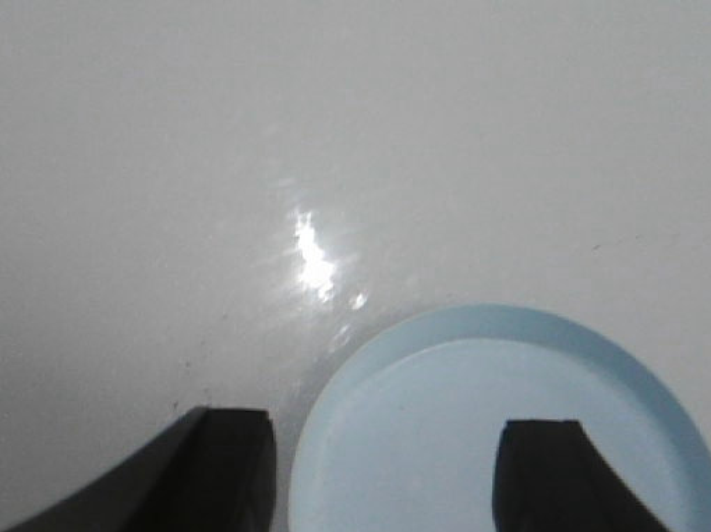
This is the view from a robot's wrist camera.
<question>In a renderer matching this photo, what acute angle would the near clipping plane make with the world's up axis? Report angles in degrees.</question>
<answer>60</answer>
